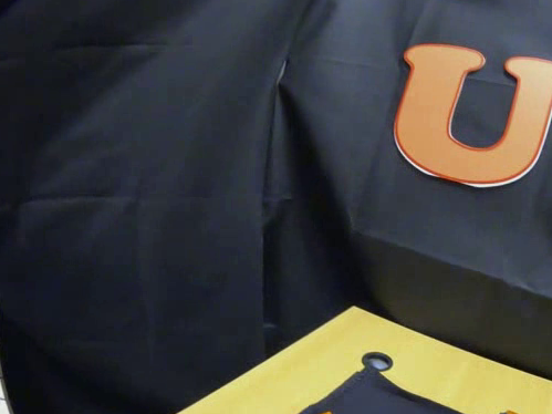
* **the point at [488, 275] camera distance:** 52 cm
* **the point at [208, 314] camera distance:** 87 cm
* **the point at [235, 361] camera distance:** 91 cm
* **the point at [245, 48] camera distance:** 78 cm
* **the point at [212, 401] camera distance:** 52 cm
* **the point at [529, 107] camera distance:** 49 cm
